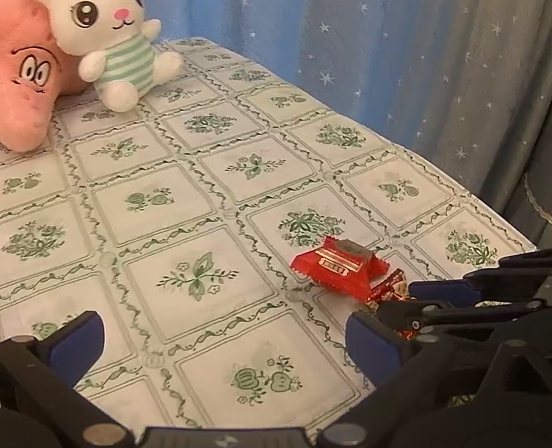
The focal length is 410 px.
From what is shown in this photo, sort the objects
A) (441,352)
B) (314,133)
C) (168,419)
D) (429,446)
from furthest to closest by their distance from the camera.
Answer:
(314,133) > (168,419) > (441,352) > (429,446)

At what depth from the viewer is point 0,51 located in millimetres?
337

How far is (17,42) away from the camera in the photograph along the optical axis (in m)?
0.344

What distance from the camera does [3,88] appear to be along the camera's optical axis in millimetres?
338

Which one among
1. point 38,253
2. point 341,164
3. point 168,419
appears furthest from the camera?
point 341,164

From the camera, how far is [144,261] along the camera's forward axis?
0.911 feet

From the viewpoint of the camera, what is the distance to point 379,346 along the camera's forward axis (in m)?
0.112

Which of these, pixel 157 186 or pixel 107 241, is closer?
pixel 107 241

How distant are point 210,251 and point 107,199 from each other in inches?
4.05

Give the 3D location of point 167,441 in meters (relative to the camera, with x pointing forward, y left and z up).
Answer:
(0.057, 0.016, -0.035)

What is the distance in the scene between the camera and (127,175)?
344 mm

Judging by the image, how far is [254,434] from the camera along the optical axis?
61 millimetres

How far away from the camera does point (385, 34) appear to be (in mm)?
818

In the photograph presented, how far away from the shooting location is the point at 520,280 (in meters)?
0.205

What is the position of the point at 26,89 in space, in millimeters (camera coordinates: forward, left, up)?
(349, 252, 139)

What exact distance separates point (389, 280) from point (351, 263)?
0.119 feet

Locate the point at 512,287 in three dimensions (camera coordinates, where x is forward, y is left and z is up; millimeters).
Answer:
(211, -140, -37)

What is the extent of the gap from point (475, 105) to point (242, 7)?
2.207ft

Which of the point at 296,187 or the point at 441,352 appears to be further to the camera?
the point at 296,187

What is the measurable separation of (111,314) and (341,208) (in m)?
0.199

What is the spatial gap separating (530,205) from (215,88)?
1.030m

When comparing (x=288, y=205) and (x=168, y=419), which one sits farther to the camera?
(x=288, y=205)

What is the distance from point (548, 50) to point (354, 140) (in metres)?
0.911
